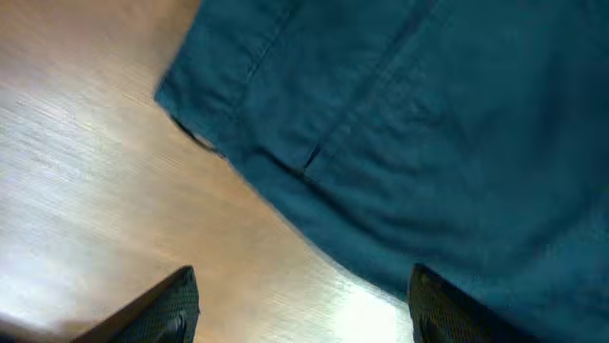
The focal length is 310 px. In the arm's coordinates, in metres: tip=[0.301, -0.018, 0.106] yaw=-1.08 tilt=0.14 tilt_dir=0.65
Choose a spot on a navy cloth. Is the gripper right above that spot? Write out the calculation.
Navy cloth: at (404, 114)
Where the gripper would land: (308, 170)
Offset right in the image ≈ 0.058 m
Offset up in the image ≈ 0.037 m
Image right, in the arm's axes = (cos(yaw), sin(yaw)) = (cos(-1.08), sin(-1.08)) = (0.471, -0.882)
Image up, in the arm's axes = (-sin(yaw), cos(yaw)) = (0.882, 0.471)
Move = offset right × image right + offset up × image up = 0.058 × (0.471, -0.882) + 0.037 × (0.882, 0.471) = (0.060, -0.034) m
Goal = tip + move = (0.301, -0.018) + (0.060, -0.034) = (0.361, -0.052) m
Distance to move = √(0.060² + (-0.034)²) = 0.069 m
Lined up (within 0.02 m)? 0.069 ≥ 0.02, so no
